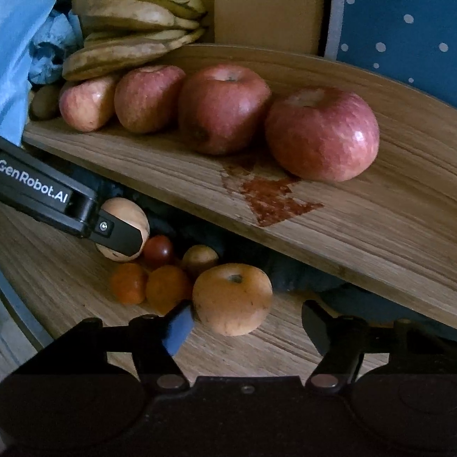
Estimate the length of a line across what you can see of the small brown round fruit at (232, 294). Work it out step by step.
True size ~ 4.3 cm
Edge pixels: (232, 263), (232, 335)
Apparent size = 335 - 263 = 72 px
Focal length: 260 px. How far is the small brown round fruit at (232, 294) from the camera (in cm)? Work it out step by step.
Distance = focal length * true size / apparent size = 260 * 4.3 / 72 = 15.5 cm
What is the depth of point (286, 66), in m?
0.158
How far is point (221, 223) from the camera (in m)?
0.149
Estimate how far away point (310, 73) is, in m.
0.155
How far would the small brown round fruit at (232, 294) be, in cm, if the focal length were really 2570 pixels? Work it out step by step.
Distance = focal length * true size / apparent size = 2570 * 4.3 / 72 = 153.5 cm
